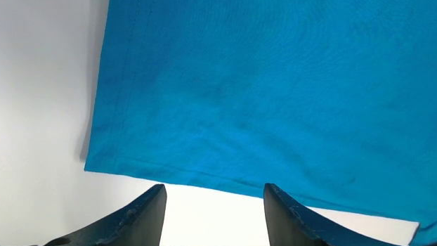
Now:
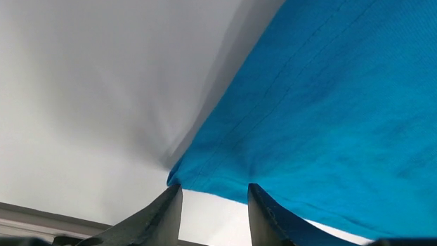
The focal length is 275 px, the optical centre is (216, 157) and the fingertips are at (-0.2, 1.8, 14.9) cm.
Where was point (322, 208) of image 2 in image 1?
[213, 174]
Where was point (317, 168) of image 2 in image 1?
[189, 134]
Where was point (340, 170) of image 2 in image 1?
[204, 133]
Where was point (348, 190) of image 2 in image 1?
[221, 151]
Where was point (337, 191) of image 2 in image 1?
[214, 154]
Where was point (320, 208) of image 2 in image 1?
[212, 174]
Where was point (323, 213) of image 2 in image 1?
[217, 179]
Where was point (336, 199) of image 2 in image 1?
[218, 162]
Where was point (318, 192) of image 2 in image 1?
[202, 158]
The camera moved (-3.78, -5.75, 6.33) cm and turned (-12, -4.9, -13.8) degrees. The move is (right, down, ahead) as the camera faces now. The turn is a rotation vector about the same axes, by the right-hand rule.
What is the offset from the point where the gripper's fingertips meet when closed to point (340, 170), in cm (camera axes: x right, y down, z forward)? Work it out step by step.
Same point in image 1: (204, 133)
Lens distortion: small
With the camera's turn undone = (204, 133) rotated by (12, 4.9, 13.8) degrees = (241, 74)
Parallax in x = 241 - 340 = -99 px
Pixels from centre = 241 - 216 = 25 px
Depth = (focal length * move right - pixels from centre * move ahead) / parallax = (275 * (-3.78) - 25 * 6.33) / (-99) = (-1039.5 - 158.25) / (-99) = -1197.75 / (-99) = 12.1 cm
Right of the camera = (x - centre x) * depth / focal length = (340 - 216) * 12.1 / 275 = 5.5 cm
Down from the camera = (y - centre y) * depth / focal length = (170 - 157) * 12.1 / 275 = 0.6 cm
Offset = (right, down, depth) - fingertips = (5.5, 0.6, 12.1) - (-0.2, 1.8, 14.9) = (5.7, -1.2, -2.8) cm
Between the fingers? no
